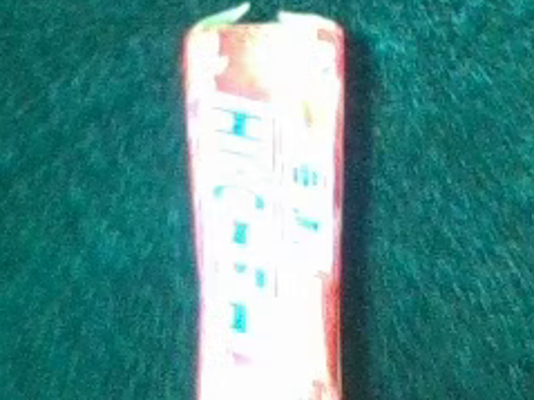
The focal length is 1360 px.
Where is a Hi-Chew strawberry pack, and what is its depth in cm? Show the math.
Location: (264, 83)
Opposite edges: (199, 362), (338, 359)
Size in the image = √((338 − 199)² + (362 − 359)²) = 139 px
Physical size ≈ 2.6 cm
Depth = focal length × physical size ÷ size in the image = 1360 × 2.6 ÷ 139 = 25.4 cm
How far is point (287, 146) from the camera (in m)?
0.26
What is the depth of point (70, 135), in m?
0.28
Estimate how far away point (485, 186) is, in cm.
26.9
